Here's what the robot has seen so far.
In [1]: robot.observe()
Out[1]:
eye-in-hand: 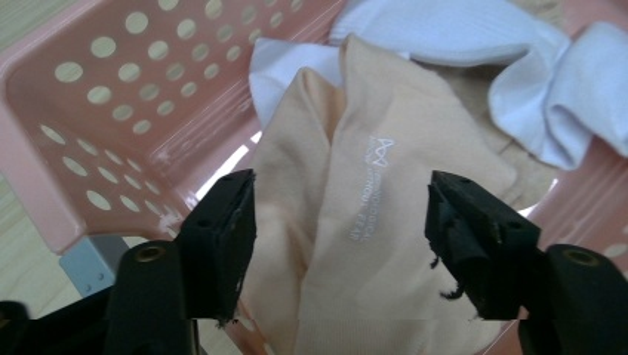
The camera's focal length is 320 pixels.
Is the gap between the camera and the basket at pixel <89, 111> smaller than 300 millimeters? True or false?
True
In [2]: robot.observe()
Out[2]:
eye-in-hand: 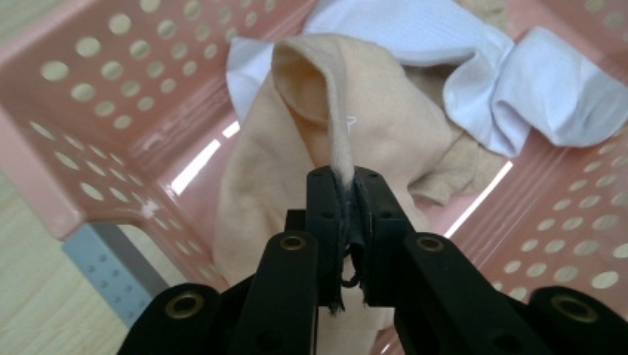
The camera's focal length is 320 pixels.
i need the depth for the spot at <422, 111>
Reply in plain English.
154 millimeters from the camera.
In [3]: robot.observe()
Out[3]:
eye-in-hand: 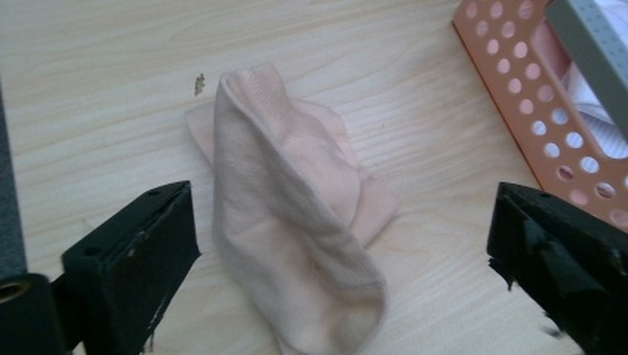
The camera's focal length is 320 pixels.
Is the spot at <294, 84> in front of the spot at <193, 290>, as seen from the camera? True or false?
False
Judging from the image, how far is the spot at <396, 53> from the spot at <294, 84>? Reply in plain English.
My estimate is 78 millimeters.
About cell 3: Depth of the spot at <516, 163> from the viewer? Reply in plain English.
Its depth is about 210 millimeters.
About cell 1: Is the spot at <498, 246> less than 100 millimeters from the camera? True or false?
True
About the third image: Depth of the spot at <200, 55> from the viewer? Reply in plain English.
212 millimeters.
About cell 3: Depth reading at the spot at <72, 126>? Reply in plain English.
The depth is 191 millimeters.
